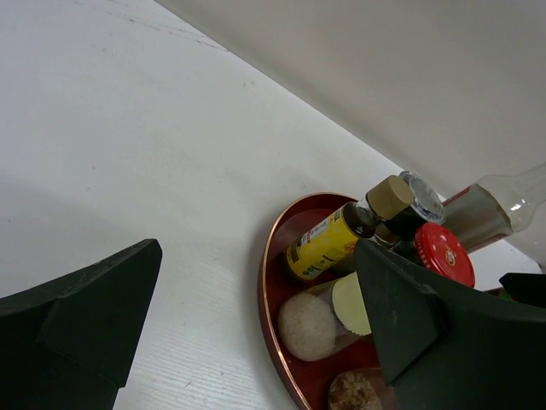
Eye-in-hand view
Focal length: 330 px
Operator: Tell which is farther away: pixel 23,374 or pixel 227,72.
Robot: pixel 227,72
Operator: Tell me the distance from the viewpoint to pixel 36,249. No need to be exact.
Robot: 244 mm
Operator: Which is nearer to the camera, would you say: pixel 61,79 or pixel 516,131?
Robot: pixel 61,79
